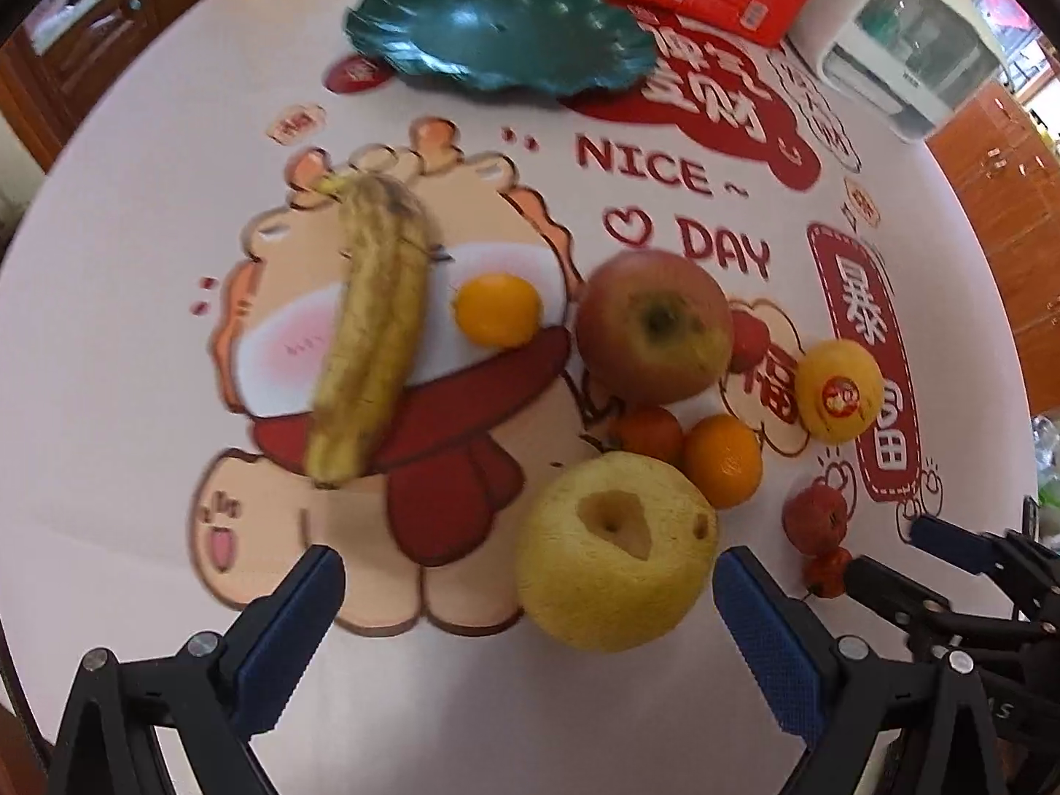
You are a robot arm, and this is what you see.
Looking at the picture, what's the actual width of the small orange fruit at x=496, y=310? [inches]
1.4 inches
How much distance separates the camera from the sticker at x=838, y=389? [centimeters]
17.9 centimeters
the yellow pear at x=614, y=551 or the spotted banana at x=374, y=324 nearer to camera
the yellow pear
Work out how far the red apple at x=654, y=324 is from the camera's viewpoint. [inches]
6.1 inches
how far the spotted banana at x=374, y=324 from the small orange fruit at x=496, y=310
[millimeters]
49 millimeters
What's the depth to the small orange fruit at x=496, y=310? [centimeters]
17.3 centimeters
